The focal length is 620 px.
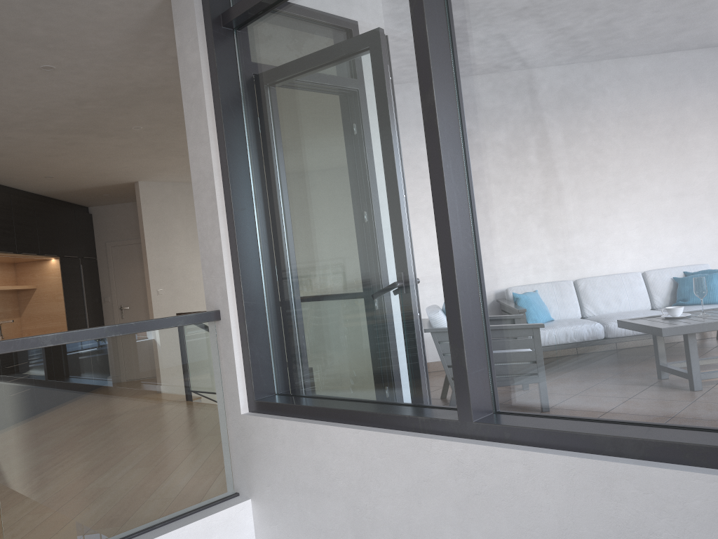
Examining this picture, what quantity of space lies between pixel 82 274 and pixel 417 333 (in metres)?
7.71

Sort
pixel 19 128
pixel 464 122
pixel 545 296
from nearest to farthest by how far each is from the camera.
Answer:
pixel 545 296 → pixel 464 122 → pixel 19 128

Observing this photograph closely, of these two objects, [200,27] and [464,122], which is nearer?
[464,122]

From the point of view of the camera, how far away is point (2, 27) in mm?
3275

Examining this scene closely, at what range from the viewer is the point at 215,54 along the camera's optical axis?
2947mm

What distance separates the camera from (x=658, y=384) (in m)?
1.76

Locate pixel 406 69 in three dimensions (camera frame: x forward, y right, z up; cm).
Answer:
(231, 18, 74)

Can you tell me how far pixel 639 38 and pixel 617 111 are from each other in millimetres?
200

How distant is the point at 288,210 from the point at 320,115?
1.52 ft

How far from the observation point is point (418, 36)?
210 cm

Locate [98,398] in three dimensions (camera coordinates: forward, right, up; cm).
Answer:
(257, -108, -53)

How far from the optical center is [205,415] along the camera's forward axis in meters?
2.92

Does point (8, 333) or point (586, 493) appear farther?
point (8, 333)

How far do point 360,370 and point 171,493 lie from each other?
3.39 ft

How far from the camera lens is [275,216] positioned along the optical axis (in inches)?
115

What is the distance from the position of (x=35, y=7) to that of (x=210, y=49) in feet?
3.10

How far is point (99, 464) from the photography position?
255 centimetres

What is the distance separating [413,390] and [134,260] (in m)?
7.97

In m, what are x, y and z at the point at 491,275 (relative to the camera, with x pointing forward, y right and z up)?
(2.12, 0.45, -0.02)

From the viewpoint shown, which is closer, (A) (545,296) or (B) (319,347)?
(A) (545,296)

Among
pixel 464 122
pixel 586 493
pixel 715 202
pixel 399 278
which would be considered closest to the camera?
pixel 715 202

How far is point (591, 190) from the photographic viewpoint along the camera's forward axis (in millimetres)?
1857

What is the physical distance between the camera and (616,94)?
5.85ft
